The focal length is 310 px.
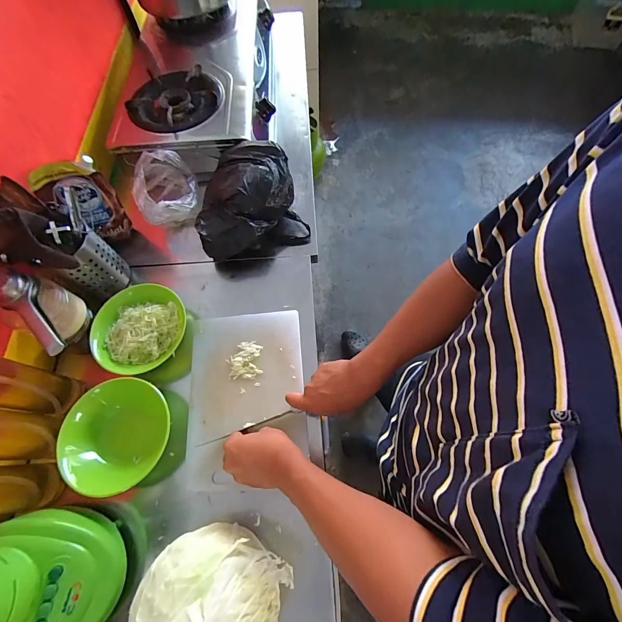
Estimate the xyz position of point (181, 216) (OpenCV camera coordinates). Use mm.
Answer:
(-268, -196, 642)

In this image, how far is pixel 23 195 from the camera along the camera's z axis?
0.477 metres

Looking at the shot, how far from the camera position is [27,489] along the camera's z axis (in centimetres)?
46.0

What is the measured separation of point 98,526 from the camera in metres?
0.459

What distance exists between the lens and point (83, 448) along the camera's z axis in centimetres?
47.5

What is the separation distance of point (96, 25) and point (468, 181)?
1.712m

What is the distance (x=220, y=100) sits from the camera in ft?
2.378

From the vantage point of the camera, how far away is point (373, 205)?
1650mm

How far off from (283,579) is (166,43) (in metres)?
1.202

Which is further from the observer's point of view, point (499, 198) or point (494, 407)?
point (499, 198)

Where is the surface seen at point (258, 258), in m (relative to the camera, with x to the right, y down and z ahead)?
(-0.115, -0.115, 0.681)

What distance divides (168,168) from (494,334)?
0.708 meters

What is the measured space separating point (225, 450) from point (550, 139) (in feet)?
7.968

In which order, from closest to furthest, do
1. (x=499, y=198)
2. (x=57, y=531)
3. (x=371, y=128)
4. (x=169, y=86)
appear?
(x=57, y=531) → (x=169, y=86) → (x=499, y=198) → (x=371, y=128)

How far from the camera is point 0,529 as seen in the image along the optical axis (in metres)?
0.416

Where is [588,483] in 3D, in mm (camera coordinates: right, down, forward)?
(136, 85, 152)

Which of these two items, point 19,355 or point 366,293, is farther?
point 366,293

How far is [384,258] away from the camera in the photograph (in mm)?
1579

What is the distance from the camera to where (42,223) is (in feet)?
1.554

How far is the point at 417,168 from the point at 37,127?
1.716 m

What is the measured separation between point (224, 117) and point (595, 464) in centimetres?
85.3

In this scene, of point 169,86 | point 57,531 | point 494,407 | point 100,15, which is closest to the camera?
point 494,407

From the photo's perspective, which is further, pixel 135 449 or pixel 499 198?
pixel 499 198
